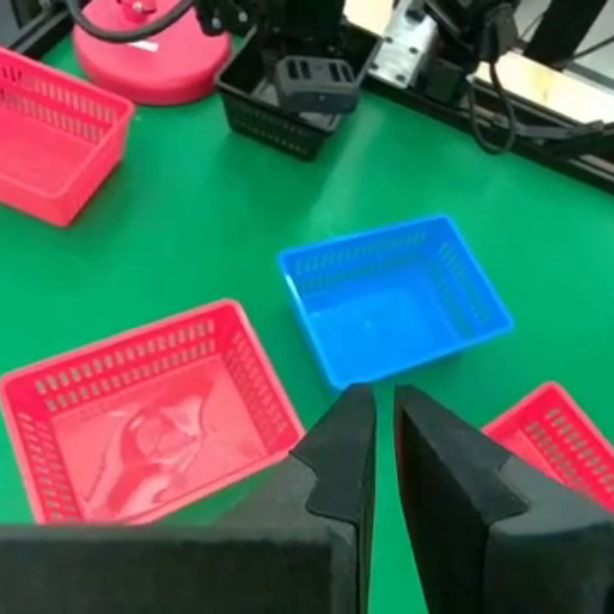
Is the black basket at <292, 130> leftwards compared to the claw?
Answer:
Yes
Tell me how far into the scene the black basket at <292, 130> sits, measured from the camera. (Unit: inches) A rough figure will do.
Answer:
19 inches
my fingertips and the blue basket at <394, 301>: how far apart (inches)? A rough figure will do.
Answer:
14 inches
you need to point at the black basket at <292, 130> - up or down in your camera picture?
Answer:
Up
